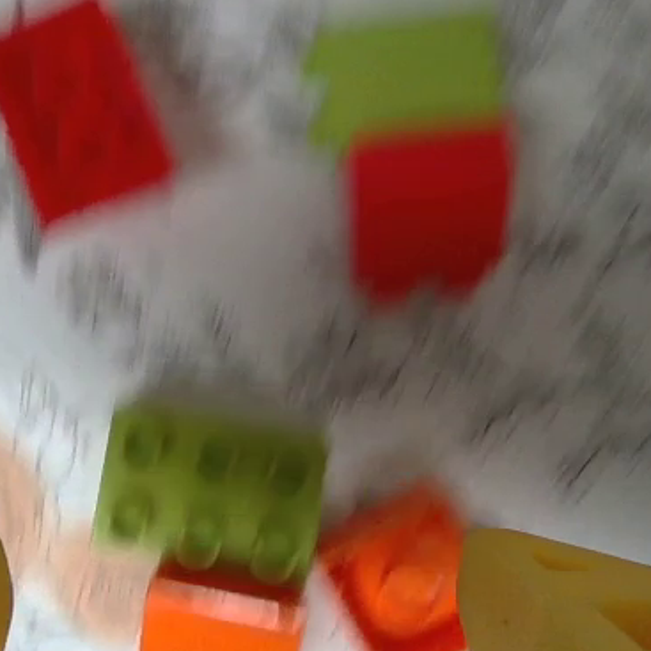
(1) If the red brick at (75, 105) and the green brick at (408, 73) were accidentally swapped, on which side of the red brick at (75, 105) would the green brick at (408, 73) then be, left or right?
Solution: Left.
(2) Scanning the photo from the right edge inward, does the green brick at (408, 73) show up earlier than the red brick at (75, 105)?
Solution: Yes.
